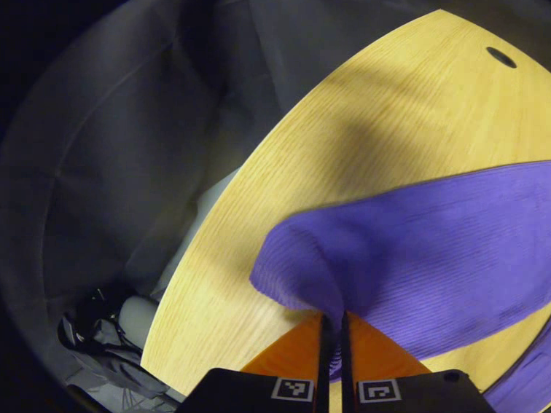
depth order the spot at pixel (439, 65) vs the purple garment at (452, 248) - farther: spot at pixel (439, 65)
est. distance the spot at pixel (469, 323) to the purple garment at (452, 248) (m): 0.07
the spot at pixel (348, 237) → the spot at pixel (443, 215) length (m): 0.07
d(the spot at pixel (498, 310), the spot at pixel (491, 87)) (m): 0.25
